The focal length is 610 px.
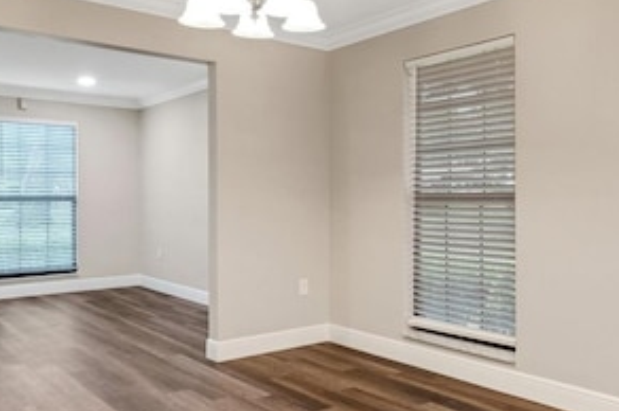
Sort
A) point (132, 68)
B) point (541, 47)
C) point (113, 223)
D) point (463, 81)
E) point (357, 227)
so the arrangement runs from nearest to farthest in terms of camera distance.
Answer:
point (541, 47)
point (463, 81)
point (357, 227)
point (132, 68)
point (113, 223)

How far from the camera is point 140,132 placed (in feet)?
28.0

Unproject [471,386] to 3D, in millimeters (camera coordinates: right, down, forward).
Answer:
(1027, 1121, 3818)

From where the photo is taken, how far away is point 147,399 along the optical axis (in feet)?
12.5

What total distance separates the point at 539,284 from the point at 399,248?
1186 millimetres

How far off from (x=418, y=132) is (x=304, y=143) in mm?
1031

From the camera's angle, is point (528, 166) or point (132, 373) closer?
point (528, 166)

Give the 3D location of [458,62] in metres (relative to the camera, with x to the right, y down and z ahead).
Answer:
(1.02, -0.97, 4.00)

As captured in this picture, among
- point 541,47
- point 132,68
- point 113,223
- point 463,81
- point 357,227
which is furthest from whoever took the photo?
point 113,223

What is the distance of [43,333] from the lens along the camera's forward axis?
5.78 m

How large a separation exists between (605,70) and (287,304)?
2917mm

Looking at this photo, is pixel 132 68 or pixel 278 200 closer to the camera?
pixel 278 200

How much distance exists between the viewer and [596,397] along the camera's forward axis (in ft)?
10.4

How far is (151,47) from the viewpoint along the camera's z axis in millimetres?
4251

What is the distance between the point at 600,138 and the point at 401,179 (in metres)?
1.57

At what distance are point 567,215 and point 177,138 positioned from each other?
538 cm

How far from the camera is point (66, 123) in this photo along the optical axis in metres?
8.13

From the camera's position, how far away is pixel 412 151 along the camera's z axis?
14.3 ft

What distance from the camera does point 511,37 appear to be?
3.55m

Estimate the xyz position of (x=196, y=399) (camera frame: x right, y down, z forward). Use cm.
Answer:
(-64, 112, 377)

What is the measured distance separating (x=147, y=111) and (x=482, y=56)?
560 centimetres

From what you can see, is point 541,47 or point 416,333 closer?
point 541,47

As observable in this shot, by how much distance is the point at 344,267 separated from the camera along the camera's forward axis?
4928 millimetres
